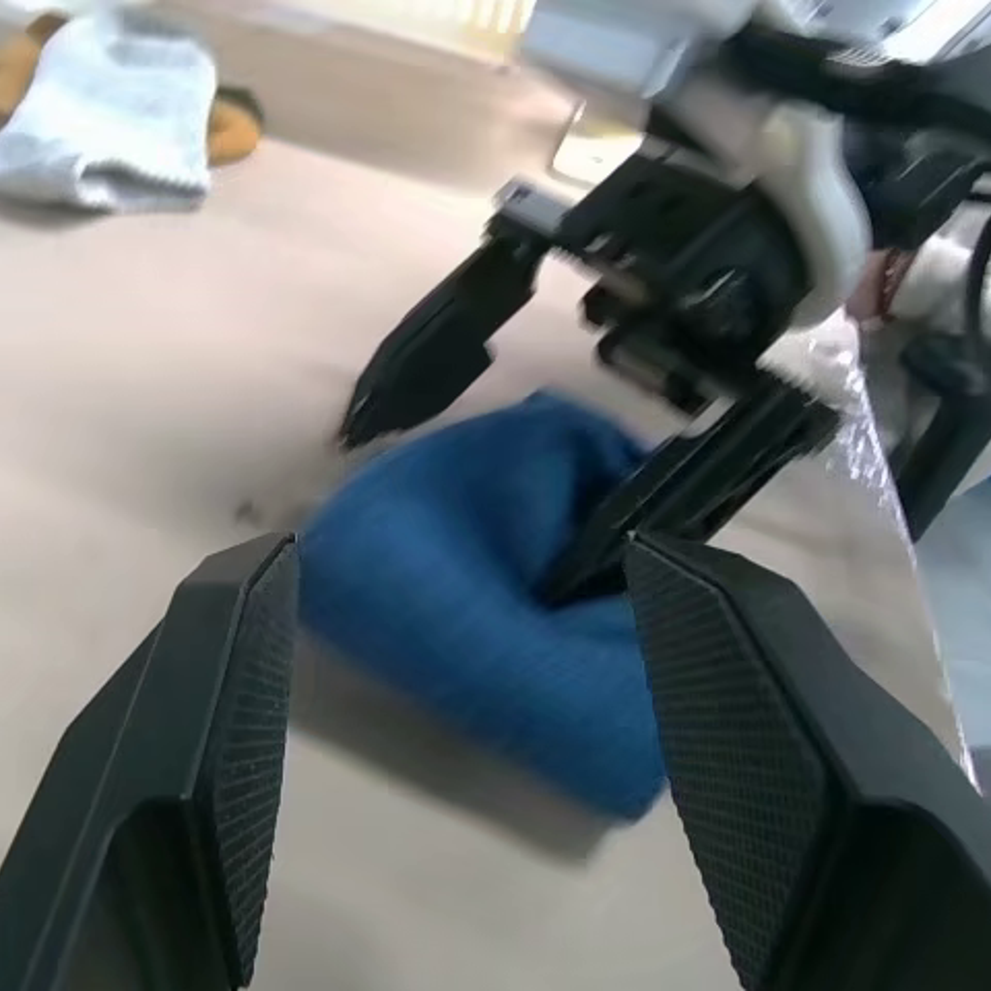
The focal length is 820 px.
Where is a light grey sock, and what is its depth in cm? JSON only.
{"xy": [106, 133], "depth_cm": 32.2}
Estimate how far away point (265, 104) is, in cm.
43.6
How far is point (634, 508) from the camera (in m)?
0.17
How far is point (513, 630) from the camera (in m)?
0.15
